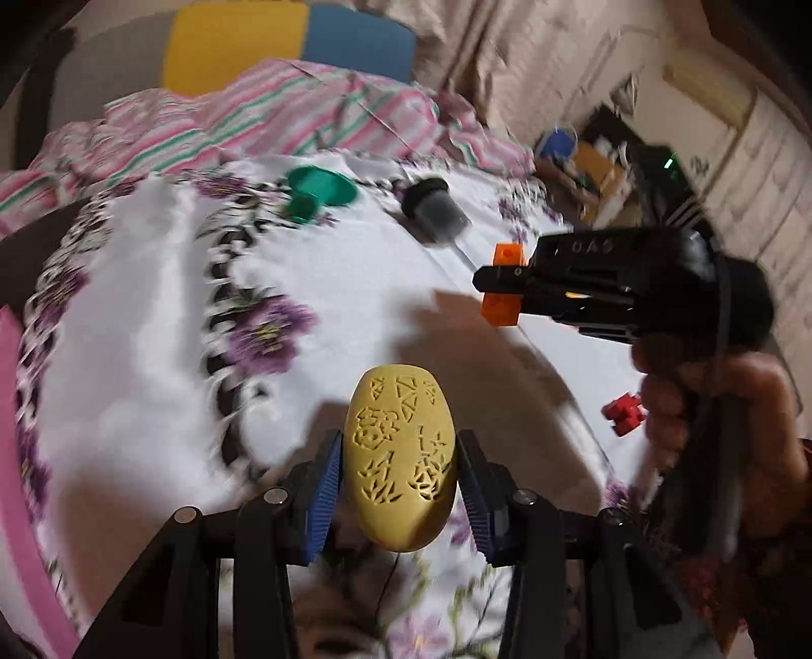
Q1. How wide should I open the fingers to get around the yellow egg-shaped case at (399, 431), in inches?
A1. Approximately 1.5 inches.

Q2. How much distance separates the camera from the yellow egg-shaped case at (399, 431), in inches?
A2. It's about 4.2 inches away.

